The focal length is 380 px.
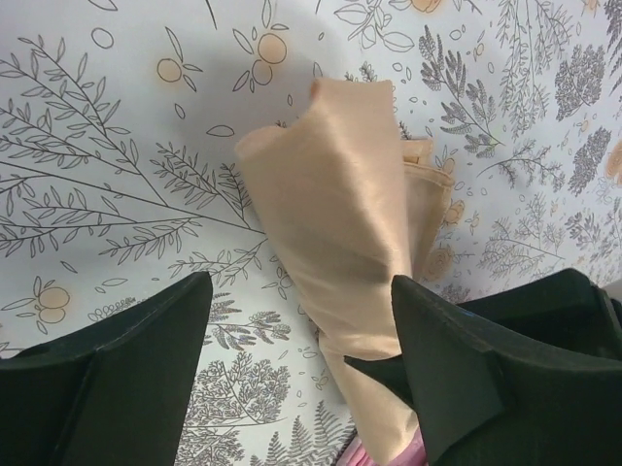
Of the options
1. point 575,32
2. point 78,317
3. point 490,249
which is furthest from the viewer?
point 490,249

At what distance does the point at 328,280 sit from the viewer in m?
0.172

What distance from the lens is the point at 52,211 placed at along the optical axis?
13.5cm

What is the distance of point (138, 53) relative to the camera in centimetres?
13.0

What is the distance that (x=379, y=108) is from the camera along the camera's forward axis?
142 millimetres

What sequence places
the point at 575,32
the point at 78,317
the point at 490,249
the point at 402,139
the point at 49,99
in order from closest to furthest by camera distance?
the point at 49,99, the point at 78,317, the point at 402,139, the point at 575,32, the point at 490,249

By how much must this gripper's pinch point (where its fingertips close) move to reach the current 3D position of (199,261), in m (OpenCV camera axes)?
(-0.046, -0.007, 0.024)

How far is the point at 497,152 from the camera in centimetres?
26.1

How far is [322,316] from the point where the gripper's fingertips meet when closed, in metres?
0.047

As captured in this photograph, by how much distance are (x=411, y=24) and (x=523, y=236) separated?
227mm

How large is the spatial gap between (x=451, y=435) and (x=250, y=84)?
139mm

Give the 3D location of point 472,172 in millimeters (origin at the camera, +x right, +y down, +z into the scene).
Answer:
(114, -43, 255)

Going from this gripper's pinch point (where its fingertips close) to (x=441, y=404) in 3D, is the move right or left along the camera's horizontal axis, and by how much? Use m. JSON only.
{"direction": "right", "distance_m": 0.037}

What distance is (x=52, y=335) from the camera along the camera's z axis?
0.152 m

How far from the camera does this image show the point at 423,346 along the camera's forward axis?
112 mm

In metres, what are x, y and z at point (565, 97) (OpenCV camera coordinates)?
(0.194, -0.103, 0.279)

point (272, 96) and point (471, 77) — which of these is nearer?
point (272, 96)

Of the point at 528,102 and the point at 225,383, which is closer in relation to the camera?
the point at 225,383

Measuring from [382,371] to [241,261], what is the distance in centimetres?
10.0

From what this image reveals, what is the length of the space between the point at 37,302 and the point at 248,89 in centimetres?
11.7

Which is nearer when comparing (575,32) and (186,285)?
(186,285)

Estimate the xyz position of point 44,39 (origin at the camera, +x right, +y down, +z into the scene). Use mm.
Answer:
(-79, -60, 115)

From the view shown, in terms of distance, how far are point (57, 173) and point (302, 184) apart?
86mm

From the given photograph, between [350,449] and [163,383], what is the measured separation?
0.257 meters

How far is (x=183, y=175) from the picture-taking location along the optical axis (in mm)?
154

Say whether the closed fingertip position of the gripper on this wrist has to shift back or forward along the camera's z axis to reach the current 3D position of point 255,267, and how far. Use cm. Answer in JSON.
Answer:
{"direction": "forward", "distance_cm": 4.2}

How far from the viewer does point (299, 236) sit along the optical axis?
16.1cm
